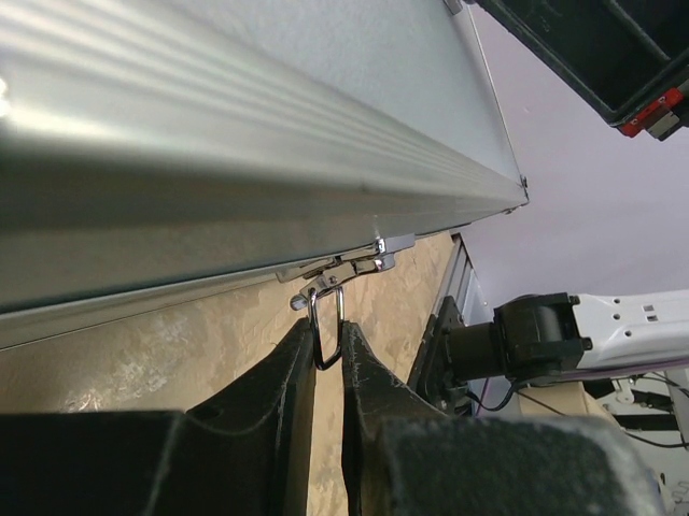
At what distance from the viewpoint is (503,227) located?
0.727 m

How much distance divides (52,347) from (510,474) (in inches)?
6.86

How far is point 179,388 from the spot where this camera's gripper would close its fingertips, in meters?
0.093

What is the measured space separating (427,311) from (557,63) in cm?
39.7

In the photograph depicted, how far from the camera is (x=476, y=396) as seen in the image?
0.544 m

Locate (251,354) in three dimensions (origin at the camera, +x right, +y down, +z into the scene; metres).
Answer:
(-0.058, 0.054, 0.242)

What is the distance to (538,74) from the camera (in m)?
0.614

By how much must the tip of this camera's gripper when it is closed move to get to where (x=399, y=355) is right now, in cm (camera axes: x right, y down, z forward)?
(5.7, 7.0, 27.2)

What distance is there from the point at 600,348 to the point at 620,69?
0.339 meters

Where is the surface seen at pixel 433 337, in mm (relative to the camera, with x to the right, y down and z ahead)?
(96, 89, 495)

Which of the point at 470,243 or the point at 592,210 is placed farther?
the point at 470,243

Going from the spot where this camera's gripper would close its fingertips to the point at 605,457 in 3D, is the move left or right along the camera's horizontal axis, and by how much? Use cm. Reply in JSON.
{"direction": "right", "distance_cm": 2.8}

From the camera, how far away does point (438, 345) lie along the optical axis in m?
0.482

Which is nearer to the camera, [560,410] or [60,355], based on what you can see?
[60,355]

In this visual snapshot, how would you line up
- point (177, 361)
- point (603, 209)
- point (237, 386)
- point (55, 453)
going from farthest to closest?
point (603, 209) → point (177, 361) → point (237, 386) → point (55, 453)

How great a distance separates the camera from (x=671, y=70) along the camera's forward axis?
0.142m

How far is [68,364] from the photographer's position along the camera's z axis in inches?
6.18

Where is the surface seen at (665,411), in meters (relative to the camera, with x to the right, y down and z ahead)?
(0.919, 0.438, 1.212)

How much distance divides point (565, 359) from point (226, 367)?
34.5 cm

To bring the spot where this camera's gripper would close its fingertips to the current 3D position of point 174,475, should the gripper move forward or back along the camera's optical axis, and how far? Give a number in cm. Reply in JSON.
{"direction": "back", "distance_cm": 11.1}

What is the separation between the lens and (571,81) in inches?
6.01

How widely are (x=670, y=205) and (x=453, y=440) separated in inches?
30.10

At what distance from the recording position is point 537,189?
681 mm

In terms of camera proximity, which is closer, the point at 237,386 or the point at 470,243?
the point at 237,386

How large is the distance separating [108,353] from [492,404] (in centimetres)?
55.9

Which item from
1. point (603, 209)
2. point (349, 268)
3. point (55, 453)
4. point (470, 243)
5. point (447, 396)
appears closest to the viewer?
point (55, 453)

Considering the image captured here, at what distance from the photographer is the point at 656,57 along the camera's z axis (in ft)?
0.467
